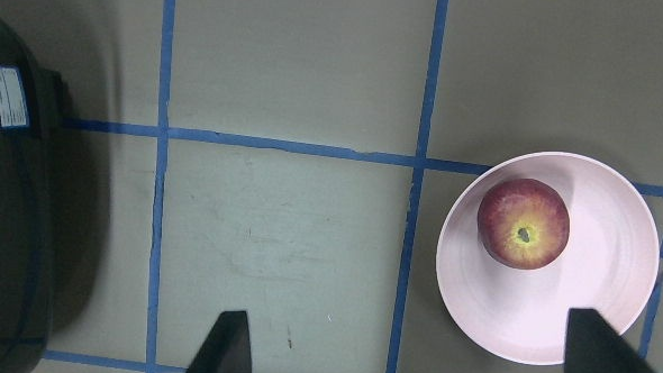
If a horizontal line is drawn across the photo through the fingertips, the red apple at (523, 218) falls above it.
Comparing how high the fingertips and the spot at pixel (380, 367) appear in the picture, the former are higher.
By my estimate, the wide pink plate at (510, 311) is 50.2 cm from the camera.
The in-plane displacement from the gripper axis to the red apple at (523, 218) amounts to 10.6 cm right and 3.5 cm down.
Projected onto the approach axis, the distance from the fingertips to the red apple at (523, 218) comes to 26.3 cm.
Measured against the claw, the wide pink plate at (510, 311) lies right.
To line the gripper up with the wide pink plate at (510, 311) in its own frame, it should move 11.6 cm right and 14.2 cm down.
